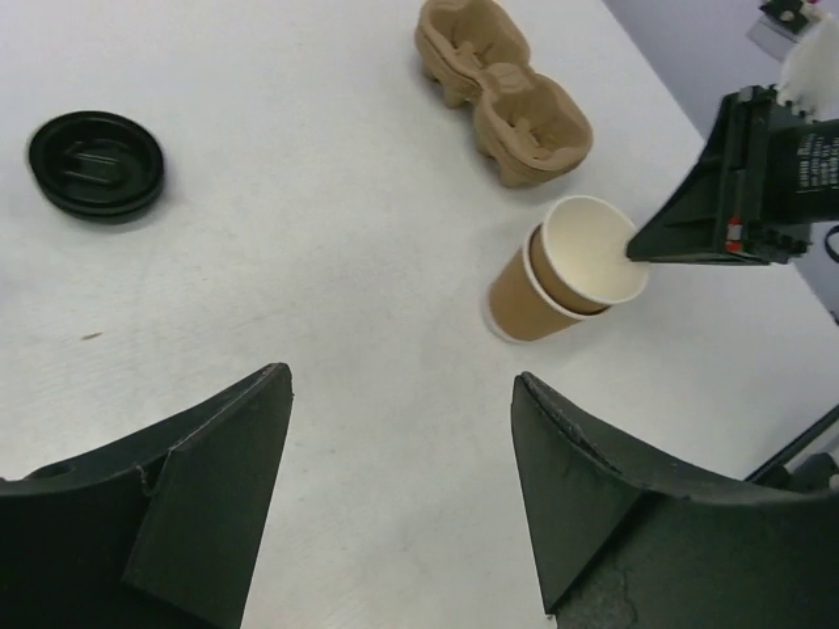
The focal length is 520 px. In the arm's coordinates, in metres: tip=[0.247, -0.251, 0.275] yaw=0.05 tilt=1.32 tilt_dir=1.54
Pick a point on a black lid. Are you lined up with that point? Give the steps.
Black lid: pixel (97, 164)
Where the gripper would land, going straight down: (309, 481)
Gap right in the picture: about -0.188 m
Gap up in the picture: about 0.226 m
Picture right, in the arm's axes = (cos(yaw), sin(yaw)) = (cos(0.05), sin(0.05)) = (0.999, 0.050)
Picture up, in the arm's axes = (-sin(yaw), cos(yaw)) = (-0.050, 0.999)
Move = gap right * picture right + gap up * picture up = -0.188 * (0.999, 0.050) + 0.226 * (-0.050, 0.999) = (-0.199, 0.216) m
Goal = tip + move = (0.247, -0.251) + (-0.199, 0.216) = (0.048, -0.035) m
Length of the move = sqrt((-0.199)^2 + 0.216^2) = 0.294 m
Lined up (within 0.02 m)? 0.294 >= 0.02, so no
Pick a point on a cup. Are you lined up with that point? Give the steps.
Cup: pixel (584, 269)
Where the gripper would land, going straight down: (309, 481)
Gap right in the picture: about 0.189 m
Gap up in the picture: about 0.160 m
Picture right, in the arm's axes = (cos(yaw), sin(yaw)) = (cos(0.05), sin(0.05)) = (0.999, 0.050)
Picture up, in the arm's axes = (-sin(yaw), cos(yaw)) = (-0.050, 0.999)
Move = gap right * picture right + gap up * picture up = 0.189 * (0.999, 0.050) + 0.160 * (-0.050, 0.999) = (0.181, 0.169) m
Goal = tip + move = (0.247, -0.251) + (0.181, 0.169) = (0.428, -0.082) m
Length of the move = sqrt(0.181^2 + 0.169^2) = 0.248 m
Lined up (within 0.02 m)? 0.248 >= 0.02, so no
